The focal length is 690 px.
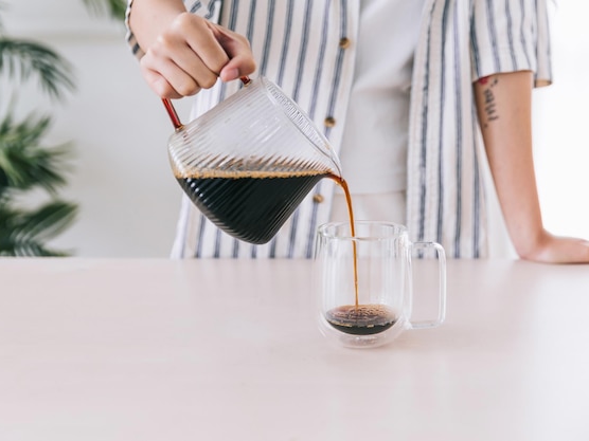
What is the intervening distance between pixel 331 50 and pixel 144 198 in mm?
1362

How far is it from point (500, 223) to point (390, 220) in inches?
56.4

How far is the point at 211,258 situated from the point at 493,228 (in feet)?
5.40

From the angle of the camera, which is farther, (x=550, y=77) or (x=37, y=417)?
(x=550, y=77)

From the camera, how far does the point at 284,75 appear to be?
1.15 meters

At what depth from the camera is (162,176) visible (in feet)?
7.65

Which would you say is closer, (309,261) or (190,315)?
(190,315)

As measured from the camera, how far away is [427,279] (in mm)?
945

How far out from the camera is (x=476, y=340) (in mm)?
695

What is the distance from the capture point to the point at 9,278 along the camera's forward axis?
3.14 feet

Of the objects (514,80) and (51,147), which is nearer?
(514,80)

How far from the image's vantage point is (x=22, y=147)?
2.02 metres

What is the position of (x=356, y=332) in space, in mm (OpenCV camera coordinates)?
(60, 108, 664)

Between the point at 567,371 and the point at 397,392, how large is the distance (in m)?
0.17

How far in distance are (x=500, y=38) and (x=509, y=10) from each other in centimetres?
6

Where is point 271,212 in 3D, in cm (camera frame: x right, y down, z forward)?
(-2, -1, 67)

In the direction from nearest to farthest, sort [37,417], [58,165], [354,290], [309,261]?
1. [37,417]
2. [354,290]
3. [309,261]
4. [58,165]

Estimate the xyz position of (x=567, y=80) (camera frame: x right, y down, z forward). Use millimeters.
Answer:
(938, -481, 2382)

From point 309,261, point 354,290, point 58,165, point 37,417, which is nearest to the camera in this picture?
point 37,417

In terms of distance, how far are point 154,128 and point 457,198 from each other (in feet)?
4.41

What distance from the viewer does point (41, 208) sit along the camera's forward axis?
216 cm

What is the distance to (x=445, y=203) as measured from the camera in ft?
3.96

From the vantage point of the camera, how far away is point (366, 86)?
116cm
